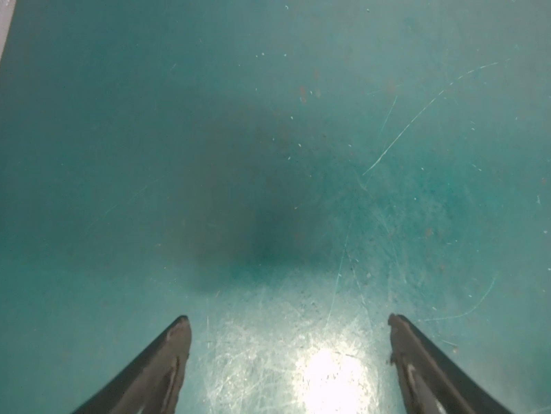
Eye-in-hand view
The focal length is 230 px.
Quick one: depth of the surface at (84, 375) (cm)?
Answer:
It's roughly 14.4 cm from the lens.
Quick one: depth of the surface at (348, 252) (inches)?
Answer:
5.9 in, roughly.
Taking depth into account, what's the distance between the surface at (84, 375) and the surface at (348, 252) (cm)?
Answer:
Just about 17.0 cm.
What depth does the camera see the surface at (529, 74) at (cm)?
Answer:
About 15.6 cm.
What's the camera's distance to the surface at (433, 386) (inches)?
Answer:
The camera is 2.7 in from the surface at (433, 386).
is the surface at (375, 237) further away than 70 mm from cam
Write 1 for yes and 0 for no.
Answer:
1
